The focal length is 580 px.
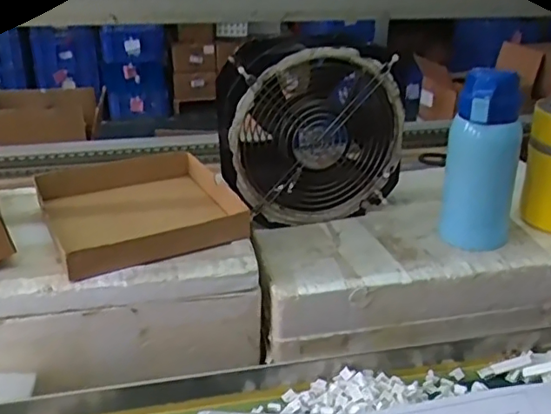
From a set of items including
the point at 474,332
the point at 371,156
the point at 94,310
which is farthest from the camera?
the point at 371,156

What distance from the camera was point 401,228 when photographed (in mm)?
733

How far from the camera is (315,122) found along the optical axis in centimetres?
69.4

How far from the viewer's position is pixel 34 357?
1.953ft

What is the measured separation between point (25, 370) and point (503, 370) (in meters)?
0.48

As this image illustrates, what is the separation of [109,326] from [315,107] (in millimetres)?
335

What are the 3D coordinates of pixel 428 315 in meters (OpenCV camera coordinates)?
(0.170, 0.121, 0.653)

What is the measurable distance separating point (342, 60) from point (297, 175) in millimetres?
146

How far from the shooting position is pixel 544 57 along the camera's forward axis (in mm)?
2277

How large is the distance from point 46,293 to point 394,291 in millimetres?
362

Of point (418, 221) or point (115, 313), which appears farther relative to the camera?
point (418, 221)

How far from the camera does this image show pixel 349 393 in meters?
0.53

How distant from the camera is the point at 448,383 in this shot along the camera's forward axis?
556 millimetres

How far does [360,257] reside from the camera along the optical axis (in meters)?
0.67

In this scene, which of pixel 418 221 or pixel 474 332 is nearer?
pixel 474 332

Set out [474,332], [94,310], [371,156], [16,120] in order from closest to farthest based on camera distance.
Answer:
[94,310], [474,332], [371,156], [16,120]

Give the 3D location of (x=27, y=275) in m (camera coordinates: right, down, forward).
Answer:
(-0.253, 0.070, 0.596)

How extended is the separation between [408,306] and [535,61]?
2076 millimetres

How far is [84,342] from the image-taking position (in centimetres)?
60.1

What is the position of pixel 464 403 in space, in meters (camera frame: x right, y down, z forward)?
(0.143, 0.148, 0.443)

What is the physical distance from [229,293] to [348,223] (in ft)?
0.67

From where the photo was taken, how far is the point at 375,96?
70.0 centimetres

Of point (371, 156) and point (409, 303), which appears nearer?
point (409, 303)
